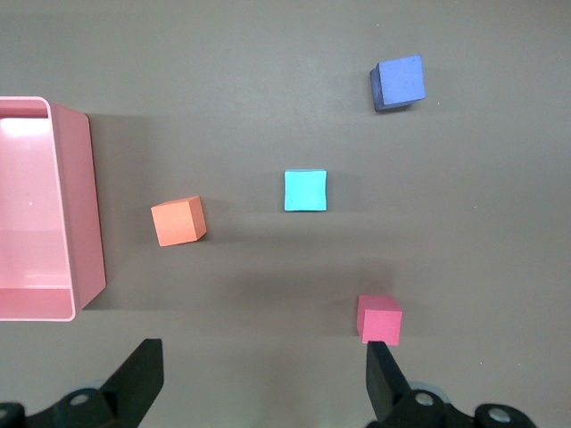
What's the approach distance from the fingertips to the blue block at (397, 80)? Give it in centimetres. roughly 33.3 centimetres
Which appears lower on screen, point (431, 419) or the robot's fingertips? point (431, 419)
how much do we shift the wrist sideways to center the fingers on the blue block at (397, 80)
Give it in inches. right by 6.3 inches
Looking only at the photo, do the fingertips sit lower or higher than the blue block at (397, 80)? lower
